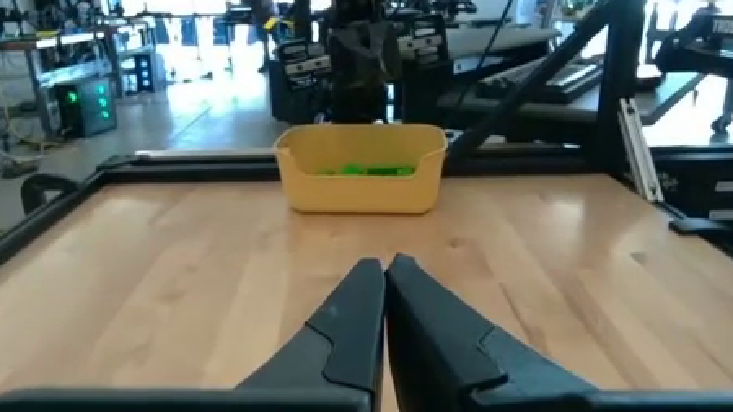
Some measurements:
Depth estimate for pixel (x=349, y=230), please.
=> 59.6 centimeters.
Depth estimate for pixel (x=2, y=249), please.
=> 52.6 centimeters.
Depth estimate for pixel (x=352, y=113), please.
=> 73.3 centimeters.
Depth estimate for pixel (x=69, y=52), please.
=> 457.7 centimeters.
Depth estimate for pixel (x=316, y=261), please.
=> 52.8 centimeters.
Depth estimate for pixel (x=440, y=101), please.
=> 98.1 centimeters.
